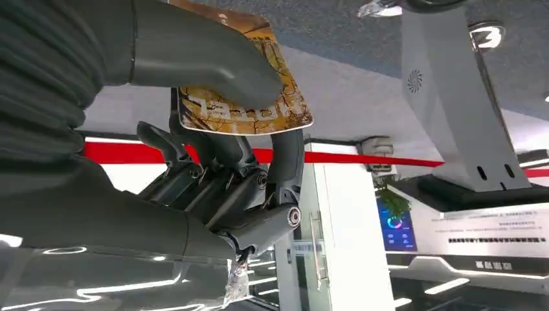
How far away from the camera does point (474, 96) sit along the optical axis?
3.254 ft

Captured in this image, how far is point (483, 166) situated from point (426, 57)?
43.5cm

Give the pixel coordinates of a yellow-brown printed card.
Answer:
(243, 122)

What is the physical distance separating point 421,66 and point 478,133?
0.32 meters

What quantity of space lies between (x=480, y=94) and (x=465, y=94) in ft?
0.19

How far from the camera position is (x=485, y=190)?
0.86 meters

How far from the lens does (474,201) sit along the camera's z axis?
83.0 centimetres

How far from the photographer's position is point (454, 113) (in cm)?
96.1

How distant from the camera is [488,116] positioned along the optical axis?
0.97 m

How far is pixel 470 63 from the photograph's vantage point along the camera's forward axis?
3.405ft

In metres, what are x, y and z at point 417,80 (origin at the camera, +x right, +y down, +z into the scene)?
(0.559, -0.302, 1.094)

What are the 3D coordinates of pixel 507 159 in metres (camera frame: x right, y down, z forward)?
(0.763, 0.007, 0.910)

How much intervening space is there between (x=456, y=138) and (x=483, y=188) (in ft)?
0.59

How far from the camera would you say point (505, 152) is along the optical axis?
0.92 meters

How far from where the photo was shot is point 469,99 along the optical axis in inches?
38.84
